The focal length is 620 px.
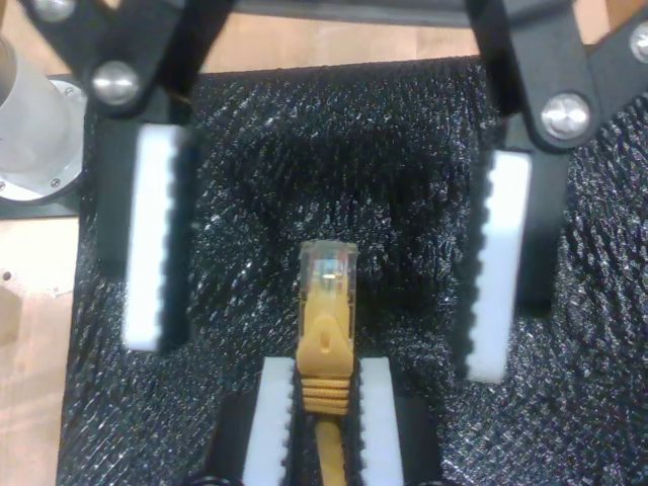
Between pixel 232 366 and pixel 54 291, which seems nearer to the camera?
pixel 232 366

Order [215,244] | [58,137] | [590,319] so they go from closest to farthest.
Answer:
1. [590,319]
2. [215,244]
3. [58,137]

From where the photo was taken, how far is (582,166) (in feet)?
1.435

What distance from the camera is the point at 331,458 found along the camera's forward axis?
0.467ft

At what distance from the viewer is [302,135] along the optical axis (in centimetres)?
47.4

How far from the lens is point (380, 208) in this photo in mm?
453

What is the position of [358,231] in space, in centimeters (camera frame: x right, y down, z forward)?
(2.0, -0.7, 45.0)

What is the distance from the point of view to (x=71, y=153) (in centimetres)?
58.1

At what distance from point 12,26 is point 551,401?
0.638 metres

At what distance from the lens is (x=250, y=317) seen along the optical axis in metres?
0.446

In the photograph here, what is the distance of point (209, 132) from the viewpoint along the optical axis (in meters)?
0.485

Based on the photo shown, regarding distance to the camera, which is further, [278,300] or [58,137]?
[58,137]

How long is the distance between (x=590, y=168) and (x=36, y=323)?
47.8cm

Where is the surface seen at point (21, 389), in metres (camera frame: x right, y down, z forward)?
(-0.271, 0.130, 0.543)

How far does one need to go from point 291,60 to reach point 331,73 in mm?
87

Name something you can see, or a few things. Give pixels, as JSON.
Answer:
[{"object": "cable", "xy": [326, 334]}]

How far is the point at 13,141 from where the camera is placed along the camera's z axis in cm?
51.9

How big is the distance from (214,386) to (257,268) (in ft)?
0.291
